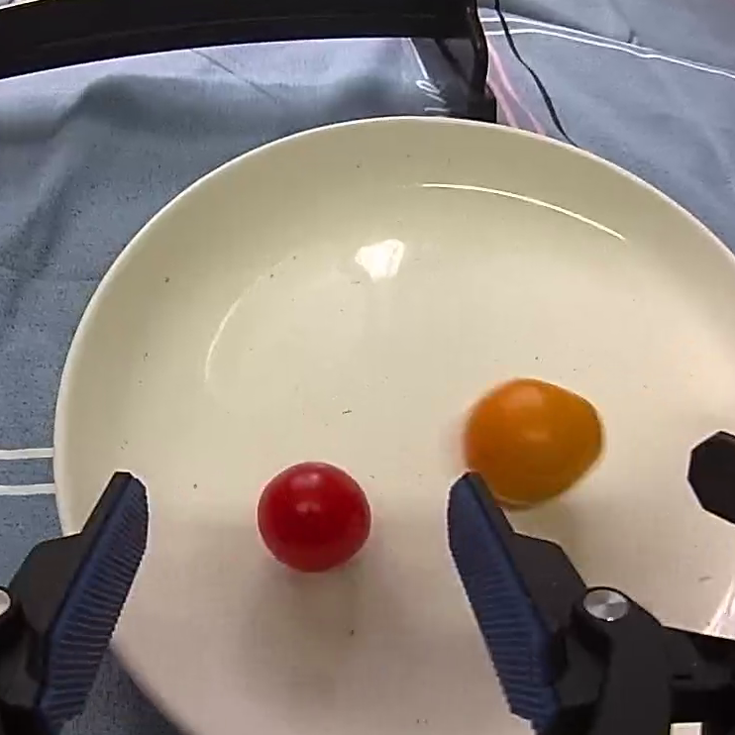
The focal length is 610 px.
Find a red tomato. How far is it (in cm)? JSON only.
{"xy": [312, 512], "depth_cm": 14.8}
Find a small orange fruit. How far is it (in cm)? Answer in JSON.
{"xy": [532, 436], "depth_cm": 16.3}
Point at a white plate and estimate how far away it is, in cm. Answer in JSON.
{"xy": [345, 284], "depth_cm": 22.6}
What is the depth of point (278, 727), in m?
0.128
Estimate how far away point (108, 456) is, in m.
0.169
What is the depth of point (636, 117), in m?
0.313
